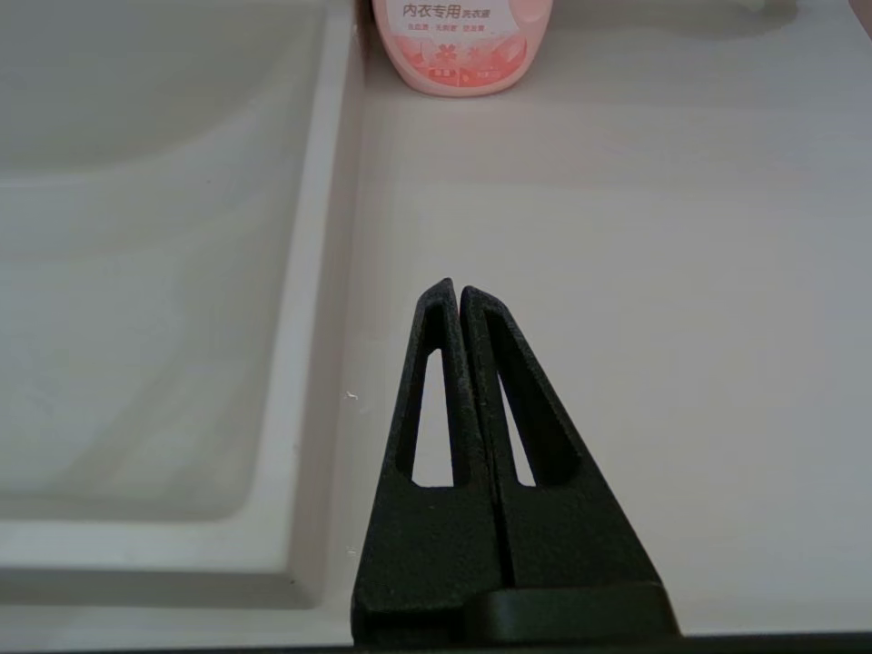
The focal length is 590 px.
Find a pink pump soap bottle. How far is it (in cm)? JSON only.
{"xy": [463, 45], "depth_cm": 35.4}
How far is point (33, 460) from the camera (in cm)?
31.7
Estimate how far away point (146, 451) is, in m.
0.307
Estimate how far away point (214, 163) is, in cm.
40.0
